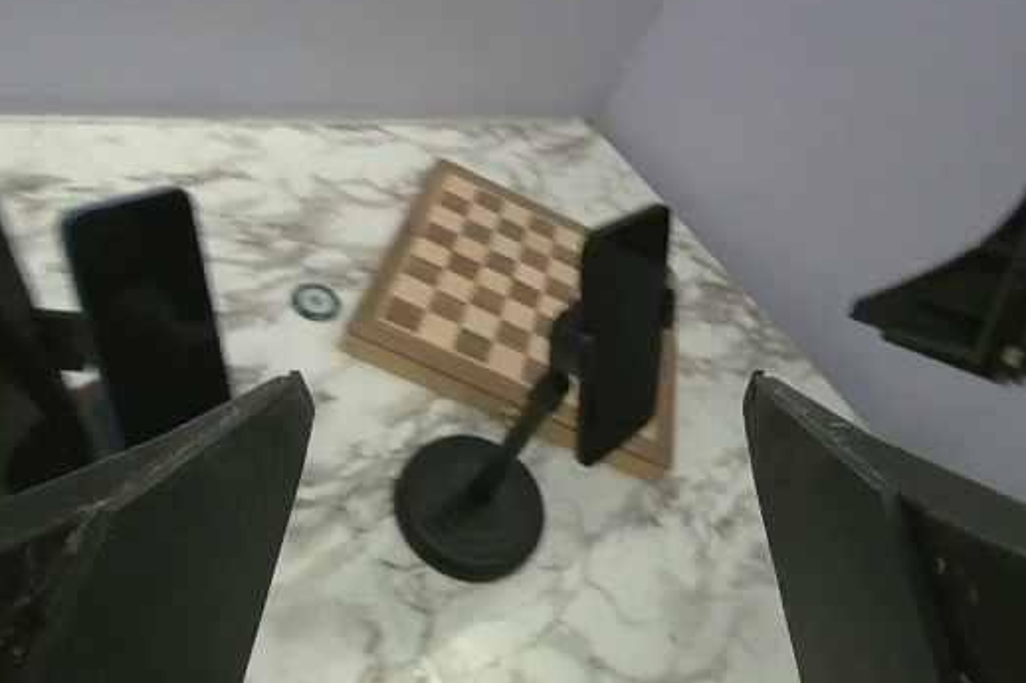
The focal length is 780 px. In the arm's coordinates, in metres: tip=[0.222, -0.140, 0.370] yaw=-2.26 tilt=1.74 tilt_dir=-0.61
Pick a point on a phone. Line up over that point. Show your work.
Phone: at (131, 248)
Where the gripper would land: below the image
Error right in the image ≈ -0.142 m
Error up in the image ≈ 0.219 m
Image right, in the arm's axes = (cos(yaw), sin(yaw)) = (cos(-2.26), sin(-2.26)) = (-0.636, -0.772)
Image up, in the arm's axes = (-sin(yaw), cos(yaw)) = (0.772, -0.636)
Move = error right · image right + error up · image up = -0.142 · (-0.636, -0.772) + 0.219 · (0.772, -0.636) = (0.259, -0.030) m
New position = tip + move = (0.222, -0.140) + (0.259, -0.030) = (0.481, -0.170) m
Distance to move = √(0.259² + (-0.030)²) = 0.261 m
Lined up already (within 0.02 m)? 0.261 ≥ 0.02, so no
